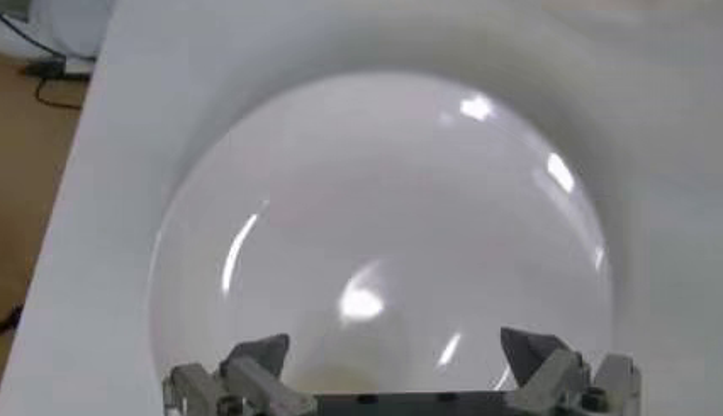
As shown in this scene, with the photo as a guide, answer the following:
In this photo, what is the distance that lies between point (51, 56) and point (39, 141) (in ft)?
0.811

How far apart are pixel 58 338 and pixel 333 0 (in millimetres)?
298

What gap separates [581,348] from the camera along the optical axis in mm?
388

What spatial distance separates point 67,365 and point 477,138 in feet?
1.054

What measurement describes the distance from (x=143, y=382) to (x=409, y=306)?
0.634ft

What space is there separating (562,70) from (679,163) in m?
0.113

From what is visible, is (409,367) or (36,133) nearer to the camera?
(409,367)

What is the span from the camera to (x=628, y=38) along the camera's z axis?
0.400 metres

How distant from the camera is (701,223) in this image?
0.408 meters

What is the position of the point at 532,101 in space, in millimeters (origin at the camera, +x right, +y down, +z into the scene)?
(122, -76, 398)

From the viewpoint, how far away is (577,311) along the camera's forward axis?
1.276ft

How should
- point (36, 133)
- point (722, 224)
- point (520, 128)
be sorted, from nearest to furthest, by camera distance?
point (520, 128) < point (722, 224) < point (36, 133)

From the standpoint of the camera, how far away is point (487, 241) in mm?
395

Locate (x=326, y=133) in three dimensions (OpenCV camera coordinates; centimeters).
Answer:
(-2.3, -5.0, 37.7)

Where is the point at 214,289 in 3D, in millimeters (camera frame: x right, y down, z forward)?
(-100, 55, 383)

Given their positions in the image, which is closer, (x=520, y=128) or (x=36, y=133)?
(x=520, y=128)

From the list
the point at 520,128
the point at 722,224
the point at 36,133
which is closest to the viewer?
the point at 520,128

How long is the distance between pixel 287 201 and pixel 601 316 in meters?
0.233

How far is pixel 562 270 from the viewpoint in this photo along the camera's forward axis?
0.389m

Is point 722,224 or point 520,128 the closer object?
point 520,128

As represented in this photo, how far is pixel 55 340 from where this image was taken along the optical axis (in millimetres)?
385

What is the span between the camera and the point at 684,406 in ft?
1.355

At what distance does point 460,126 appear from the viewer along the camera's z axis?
1.238ft
